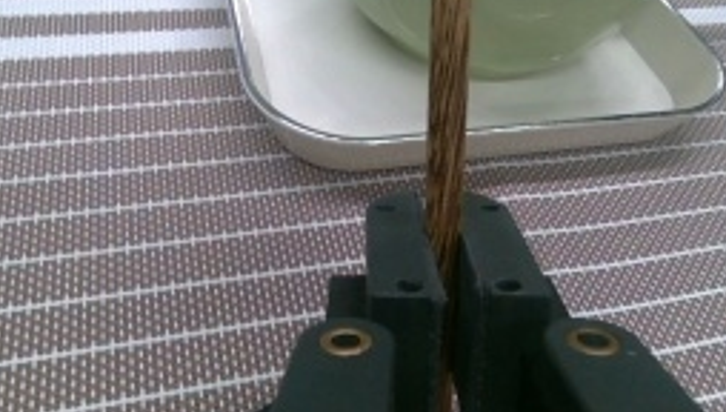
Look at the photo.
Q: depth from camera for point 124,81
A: The depth is 18.5 centimeters.
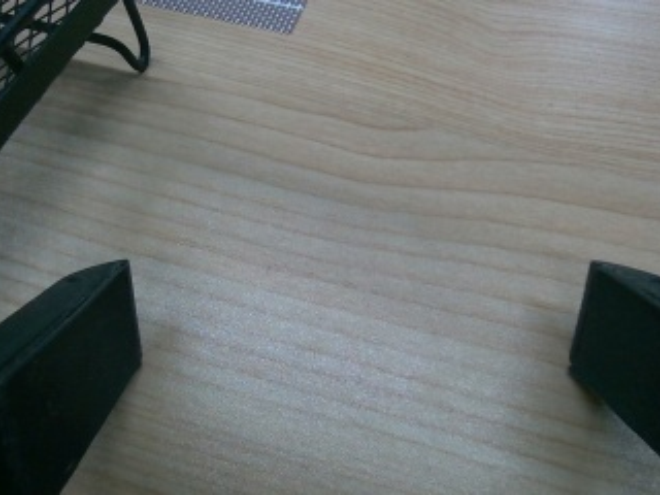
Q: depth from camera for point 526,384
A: The depth is 9.7 centimeters.
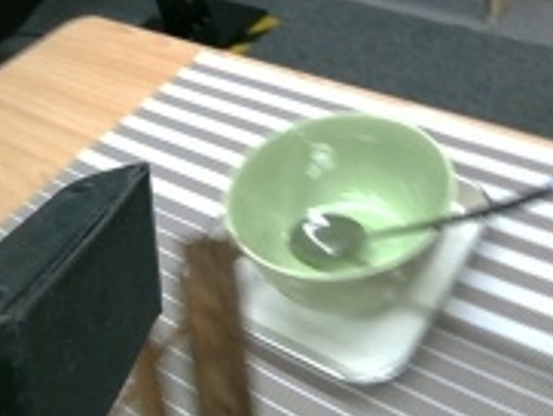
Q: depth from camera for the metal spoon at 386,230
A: The depth is 34.7 centimeters.
